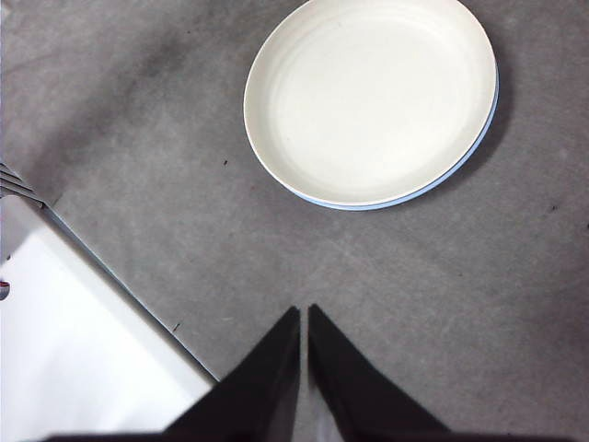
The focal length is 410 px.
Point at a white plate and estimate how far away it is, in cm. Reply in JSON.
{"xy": [374, 97], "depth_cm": 36.1}
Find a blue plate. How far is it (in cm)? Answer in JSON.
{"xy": [479, 138], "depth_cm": 29.7}
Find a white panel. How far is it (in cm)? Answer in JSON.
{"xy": [83, 350], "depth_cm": 39.1}
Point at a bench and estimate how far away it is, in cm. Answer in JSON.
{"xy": [137, 138], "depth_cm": 45.1}
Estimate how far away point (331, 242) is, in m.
0.343
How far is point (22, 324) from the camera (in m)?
0.426
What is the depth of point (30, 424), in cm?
38.6
